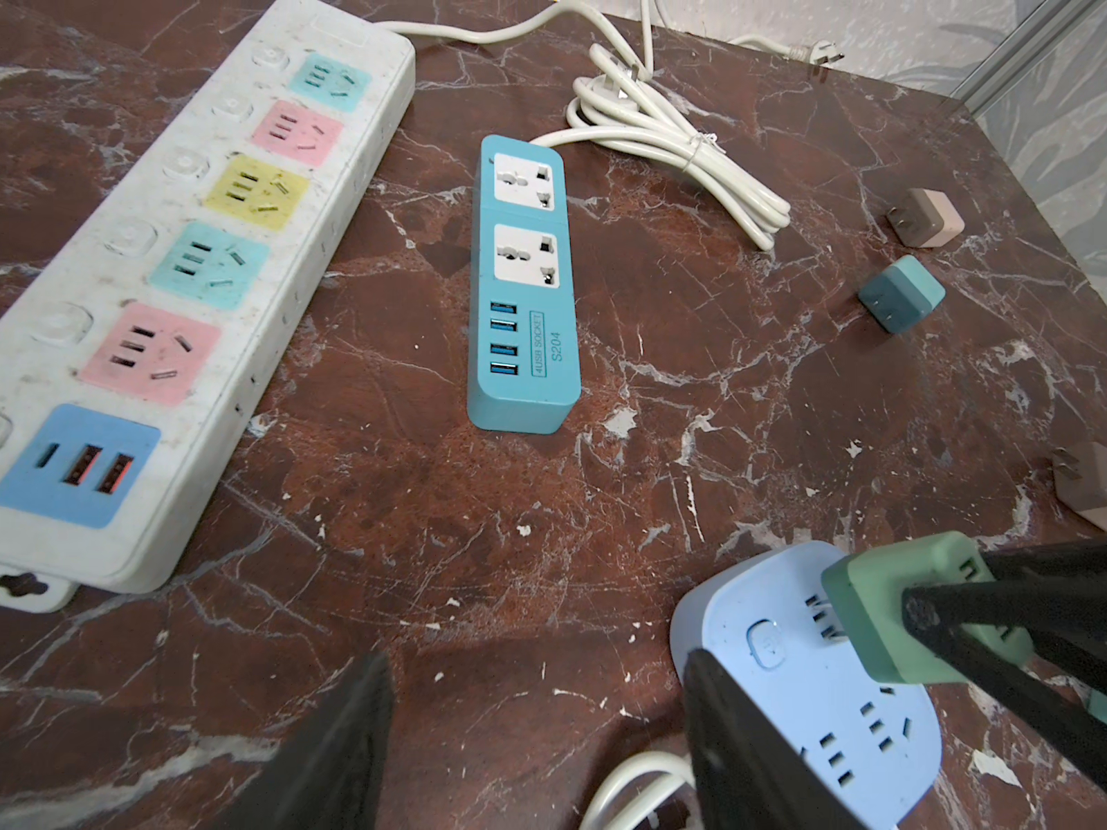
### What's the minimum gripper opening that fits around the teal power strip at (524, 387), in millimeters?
52 mm.

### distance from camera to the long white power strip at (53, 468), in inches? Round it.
6 in.

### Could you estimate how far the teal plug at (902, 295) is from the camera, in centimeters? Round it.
33 cm.

